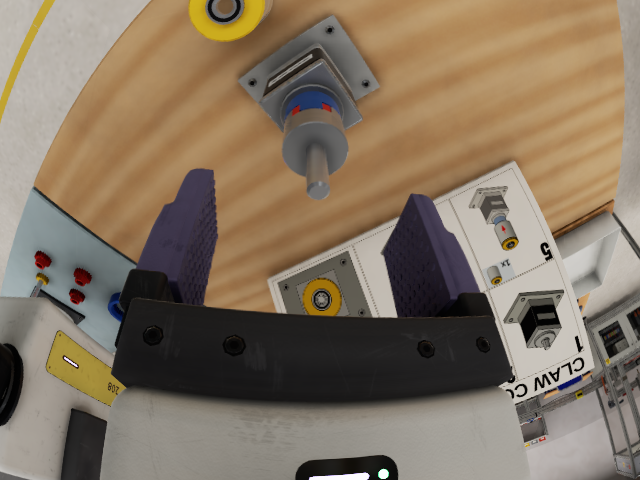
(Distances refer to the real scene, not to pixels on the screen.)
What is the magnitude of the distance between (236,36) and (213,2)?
3.2cm

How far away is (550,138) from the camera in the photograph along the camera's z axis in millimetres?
328

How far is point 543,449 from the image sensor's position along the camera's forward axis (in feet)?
11.404

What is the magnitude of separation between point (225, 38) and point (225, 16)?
0.018 m

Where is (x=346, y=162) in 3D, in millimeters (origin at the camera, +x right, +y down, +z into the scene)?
(31, -91, 358)

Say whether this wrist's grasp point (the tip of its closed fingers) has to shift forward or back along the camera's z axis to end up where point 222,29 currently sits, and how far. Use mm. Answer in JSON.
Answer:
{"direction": "forward", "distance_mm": 50}

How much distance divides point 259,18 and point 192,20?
0.050 metres

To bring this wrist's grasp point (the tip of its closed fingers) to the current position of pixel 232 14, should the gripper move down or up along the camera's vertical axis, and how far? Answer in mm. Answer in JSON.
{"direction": "up", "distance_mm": 146}

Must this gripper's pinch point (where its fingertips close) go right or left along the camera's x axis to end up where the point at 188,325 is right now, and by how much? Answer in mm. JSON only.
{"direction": "left", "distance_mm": 23}

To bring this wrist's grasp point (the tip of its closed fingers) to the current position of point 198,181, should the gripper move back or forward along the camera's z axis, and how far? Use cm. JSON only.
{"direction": "back", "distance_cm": 2.8}

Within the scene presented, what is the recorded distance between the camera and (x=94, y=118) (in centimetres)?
28.0

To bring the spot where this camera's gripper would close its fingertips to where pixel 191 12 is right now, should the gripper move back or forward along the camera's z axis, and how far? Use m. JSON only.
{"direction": "forward", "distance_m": 0.036}

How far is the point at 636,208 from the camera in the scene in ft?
5.069

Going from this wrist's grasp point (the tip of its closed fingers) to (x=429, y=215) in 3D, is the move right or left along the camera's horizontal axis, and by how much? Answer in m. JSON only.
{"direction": "right", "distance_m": 0.047}

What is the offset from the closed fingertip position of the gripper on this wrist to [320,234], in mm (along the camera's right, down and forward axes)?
(5, 3, 314)

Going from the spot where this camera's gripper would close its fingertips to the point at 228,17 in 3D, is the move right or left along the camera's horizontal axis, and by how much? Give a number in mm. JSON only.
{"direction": "left", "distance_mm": 59}

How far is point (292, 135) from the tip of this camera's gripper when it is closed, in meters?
0.065

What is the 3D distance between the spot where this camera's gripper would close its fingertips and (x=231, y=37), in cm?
15.8

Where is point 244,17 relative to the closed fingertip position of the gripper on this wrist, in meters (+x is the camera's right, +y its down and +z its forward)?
(-0.049, -0.146, 0.045)

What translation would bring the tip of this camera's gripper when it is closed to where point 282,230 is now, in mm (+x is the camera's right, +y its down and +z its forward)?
(-48, -3, 304)
